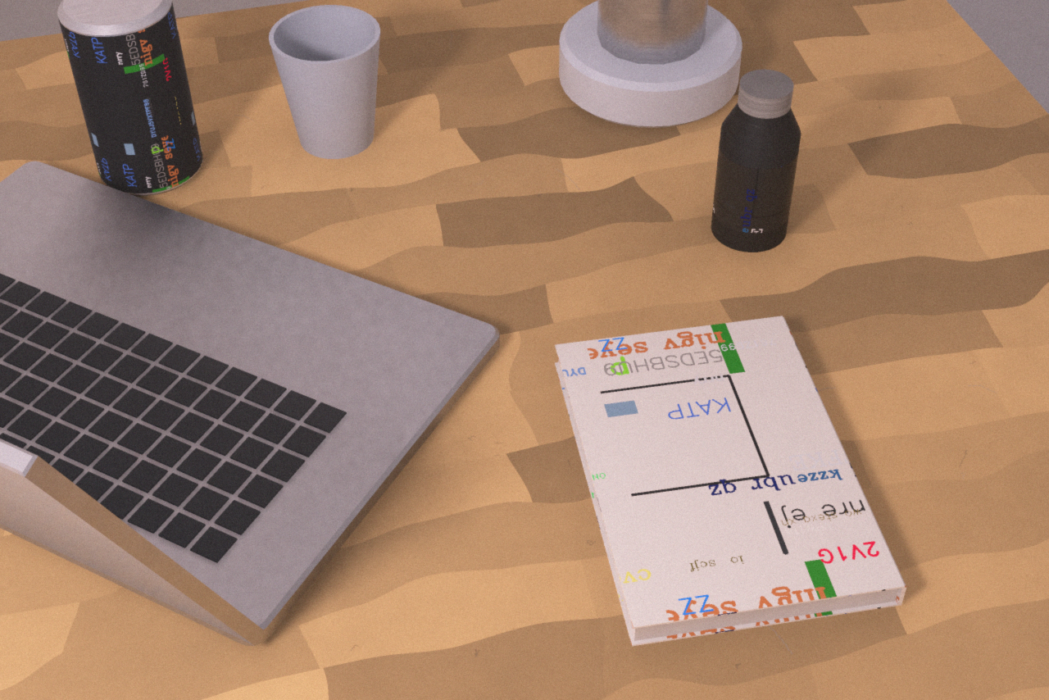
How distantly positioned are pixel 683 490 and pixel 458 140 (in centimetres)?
34.0

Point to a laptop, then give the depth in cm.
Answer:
[202,398], 76.2 cm

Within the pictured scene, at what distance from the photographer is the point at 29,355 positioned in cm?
78.7

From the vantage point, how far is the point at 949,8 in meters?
1.07

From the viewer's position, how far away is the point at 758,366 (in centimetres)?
77.3

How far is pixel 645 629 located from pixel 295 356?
25.3 cm

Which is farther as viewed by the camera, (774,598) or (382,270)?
(382,270)

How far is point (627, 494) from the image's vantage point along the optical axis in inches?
27.92

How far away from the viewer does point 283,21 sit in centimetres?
91.2

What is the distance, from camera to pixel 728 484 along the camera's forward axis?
714mm

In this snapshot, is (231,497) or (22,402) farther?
(22,402)

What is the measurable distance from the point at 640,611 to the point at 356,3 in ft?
1.94

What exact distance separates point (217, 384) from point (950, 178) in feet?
1.56

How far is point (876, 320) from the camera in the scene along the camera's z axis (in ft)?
2.69

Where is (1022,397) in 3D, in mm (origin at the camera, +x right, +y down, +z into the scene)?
(267, 26, 775)

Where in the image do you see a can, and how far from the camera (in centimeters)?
[133, 92], 85.5 centimeters

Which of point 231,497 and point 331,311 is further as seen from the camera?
point 331,311

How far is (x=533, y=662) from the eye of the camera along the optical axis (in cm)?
65.7

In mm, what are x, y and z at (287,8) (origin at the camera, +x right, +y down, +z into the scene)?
(-176, -254, 1075)
